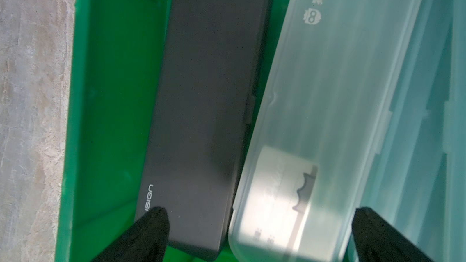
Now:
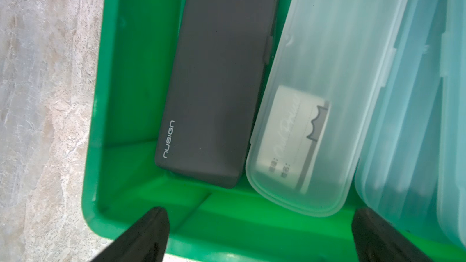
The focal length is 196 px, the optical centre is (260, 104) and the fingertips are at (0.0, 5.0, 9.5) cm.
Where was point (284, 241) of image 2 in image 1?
out of view
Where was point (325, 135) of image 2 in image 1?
[313, 206]
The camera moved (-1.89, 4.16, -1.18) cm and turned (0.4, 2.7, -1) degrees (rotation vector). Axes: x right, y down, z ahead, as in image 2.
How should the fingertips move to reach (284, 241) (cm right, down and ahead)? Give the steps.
In image 1: out of view, so can't triangulate
Depth ≈ 11.2 cm
Right of the camera ≈ 1.4 cm
Down from the camera ≈ 7.3 cm
From the fingertips = (right, down, depth) - fingertips = (1.4, 7.3, 11.2) - (0.0, 5.0, 9.5) = (1.4, 2.3, 1.7) cm
Between the fingers? no
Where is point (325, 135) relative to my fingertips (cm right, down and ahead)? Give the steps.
In image 1: (313, 206)
Lens distortion: small
Without the rotation = (313, 206) rotated by (-0.4, -2.7, 1) degrees = (302, 207)
Parallax in y = 207 - 135 = 72 px
Pixels from centre = 207 - 104 = 103 px
Depth = (focal length × move down - pixels from centre × move ahead) / parallax = (196 × 4.16 - 103 × (-1.18)) / 72 = (815.36 - (-121.54)) / 72 = 936.9 / 72 = 13.0 cm
Right of the camera ≈ 4.3 cm
Down from the camera ≈ 1.9 cm
From the fingertips = (right, down, depth) - fingertips = (4.3, 1.9, 13.0) - (0.0, 5.0, 9.5) = (4.3, -3.1, 3.5) cm
Between the fingers? no
